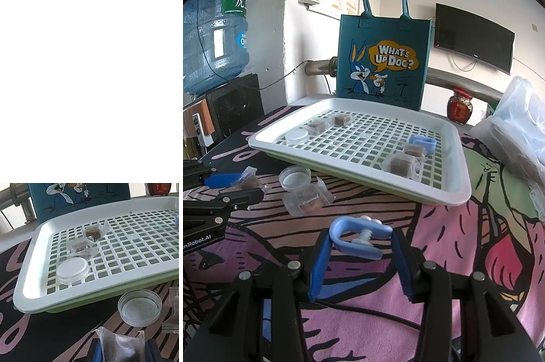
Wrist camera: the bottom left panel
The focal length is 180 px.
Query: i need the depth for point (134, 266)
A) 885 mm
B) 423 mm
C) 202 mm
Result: C) 202 mm
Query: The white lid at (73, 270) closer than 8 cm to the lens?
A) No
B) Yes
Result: A) No
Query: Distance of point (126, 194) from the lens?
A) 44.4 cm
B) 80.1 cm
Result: A) 44.4 cm
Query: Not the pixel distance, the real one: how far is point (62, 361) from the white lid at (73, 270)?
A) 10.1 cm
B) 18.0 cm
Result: A) 10.1 cm
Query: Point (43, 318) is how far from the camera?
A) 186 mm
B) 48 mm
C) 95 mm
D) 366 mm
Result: A) 186 mm
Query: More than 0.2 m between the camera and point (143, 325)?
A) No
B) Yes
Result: A) No
